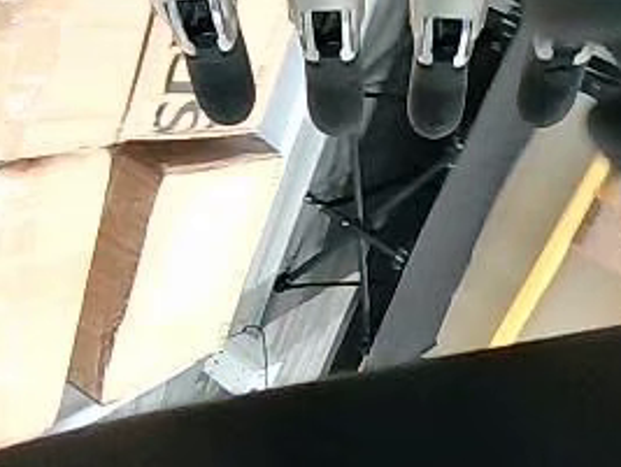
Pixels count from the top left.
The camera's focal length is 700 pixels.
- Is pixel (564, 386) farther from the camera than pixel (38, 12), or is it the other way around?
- Pixel (38, 12) sits farther back.
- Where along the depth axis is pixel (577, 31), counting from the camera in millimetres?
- It's about 60 mm away.
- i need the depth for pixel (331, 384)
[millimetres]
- It's about 98 mm away.
